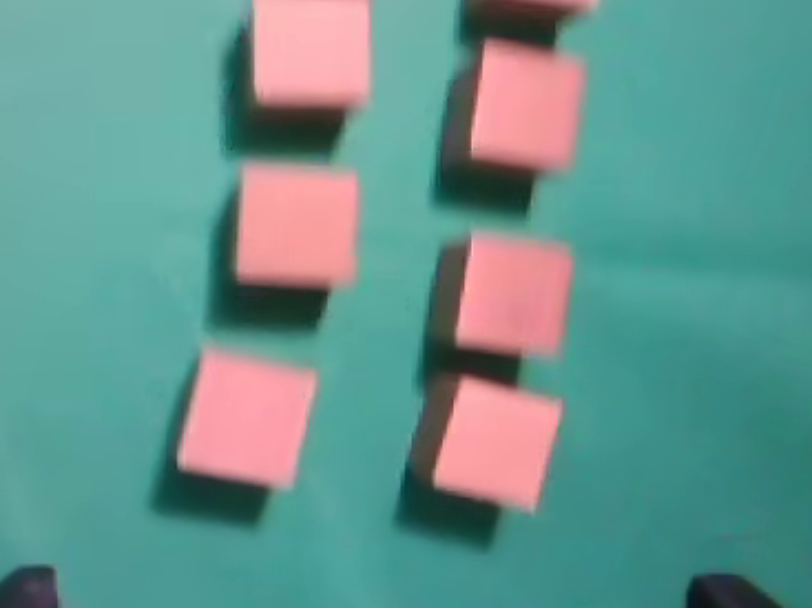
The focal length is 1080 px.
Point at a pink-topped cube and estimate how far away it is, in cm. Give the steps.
Position in the image: (251, 405)
Opposite edges: (234, 480), (260, 359)
Span in the image = sqrt((260 - 234)^2 + (480 - 359)^2) = 124 px
Real span: about 3.2 cm
Distance from the camera = focal length * real span / span in the image = 1080 * 3.2 / 124 = 27.9 cm
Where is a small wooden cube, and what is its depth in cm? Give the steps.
Position in the image: (501, 286)
Opposite edges: (437, 287), (566, 302)
Span in the image = sqrt((566 - 437)^2 + (302 - 287)^2) = 130 px
Real span: about 3.7 cm
Distance from the camera = focal length * real span / span in the image = 1080 * 3.7 / 130 = 30.7 cm
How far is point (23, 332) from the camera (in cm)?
29.5
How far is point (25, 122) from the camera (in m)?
0.30
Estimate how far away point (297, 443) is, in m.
0.28
